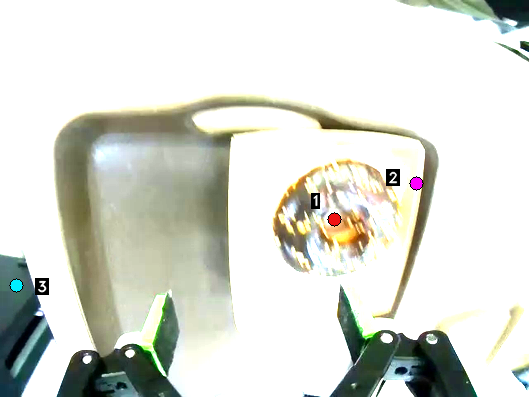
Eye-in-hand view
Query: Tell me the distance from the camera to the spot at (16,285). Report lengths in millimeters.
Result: 848
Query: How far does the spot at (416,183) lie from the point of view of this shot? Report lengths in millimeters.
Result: 193
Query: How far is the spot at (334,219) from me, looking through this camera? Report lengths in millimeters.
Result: 194
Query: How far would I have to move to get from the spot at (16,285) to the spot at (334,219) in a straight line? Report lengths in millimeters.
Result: 1249
